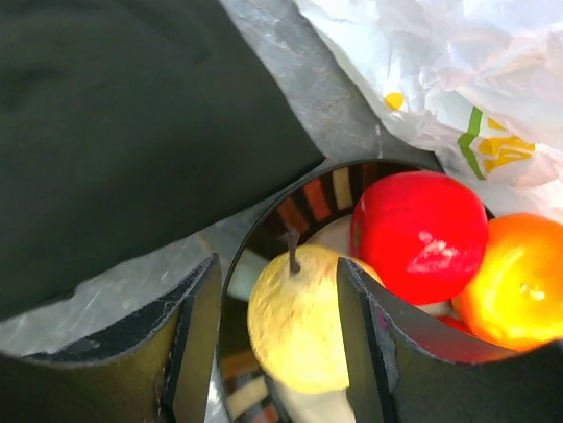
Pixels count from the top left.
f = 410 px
- The apple @ (421,235) or the plate @ (296,205): which one is nearer the camera?
- The apple.
- please estimate depth for the black cloth @ (89,116)
Round it.
- Approximately 20 cm.
- Do you think the plastic bag @ (494,53) or the orange @ (525,278) is closer to the camera?
- The plastic bag.
- Estimate how far from the lens the lemon @ (301,320) is. Round it.
- Approximately 18 cm.
- how much farther is the spot at (426,156) compared to the spot at (80,1)
Round it.
- Approximately 10 cm.
- Which one is farther, camera-wise: the spot at (152,173) or the spot at (314,128)?
- The spot at (314,128).
- Estimate the camera's range to the spot at (374,360). Round it.
- Approximately 9 cm.
